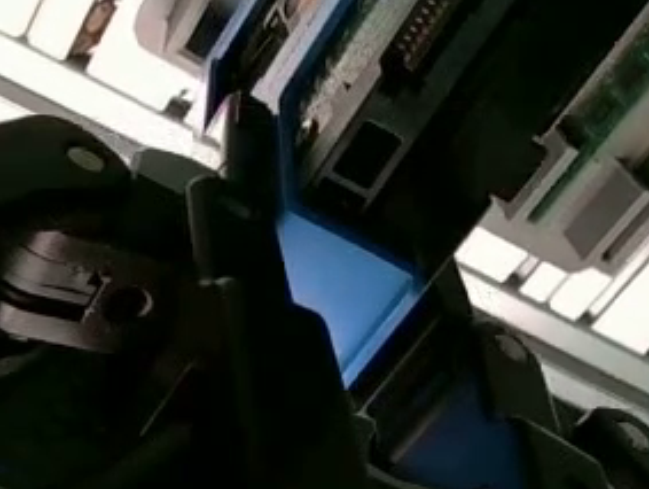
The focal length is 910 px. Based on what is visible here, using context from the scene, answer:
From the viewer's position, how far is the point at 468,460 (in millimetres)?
111

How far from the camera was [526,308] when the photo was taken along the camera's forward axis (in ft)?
1.303

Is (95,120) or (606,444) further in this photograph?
(95,120)

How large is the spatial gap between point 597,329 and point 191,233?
1.069ft

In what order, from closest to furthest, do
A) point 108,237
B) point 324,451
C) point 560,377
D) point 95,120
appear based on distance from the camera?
point 324,451
point 108,237
point 95,120
point 560,377

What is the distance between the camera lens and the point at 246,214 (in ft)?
0.378

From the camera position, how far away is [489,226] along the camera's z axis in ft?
1.185

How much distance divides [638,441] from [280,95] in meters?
0.079

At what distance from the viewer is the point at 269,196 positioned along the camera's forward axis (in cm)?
12.9

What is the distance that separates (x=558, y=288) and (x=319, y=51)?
0.266 meters

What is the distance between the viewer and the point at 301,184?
0.137m

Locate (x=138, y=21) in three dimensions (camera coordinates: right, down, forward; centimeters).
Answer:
(-6.4, -7.6, 30.8)

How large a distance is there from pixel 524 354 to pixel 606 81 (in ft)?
0.739

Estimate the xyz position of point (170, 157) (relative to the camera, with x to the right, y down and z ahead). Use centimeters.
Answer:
(-2.2, -1.3, 13.1)

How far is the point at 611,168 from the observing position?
1.151ft

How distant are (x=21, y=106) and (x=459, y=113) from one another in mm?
236

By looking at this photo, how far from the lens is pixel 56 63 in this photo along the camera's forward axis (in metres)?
0.319

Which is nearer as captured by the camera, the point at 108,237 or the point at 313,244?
the point at 108,237

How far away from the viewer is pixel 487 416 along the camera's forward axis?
113 mm

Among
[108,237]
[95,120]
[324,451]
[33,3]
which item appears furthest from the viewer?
[95,120]

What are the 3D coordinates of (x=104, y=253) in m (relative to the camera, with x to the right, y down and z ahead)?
(-0.026, 0.001, 0.105)
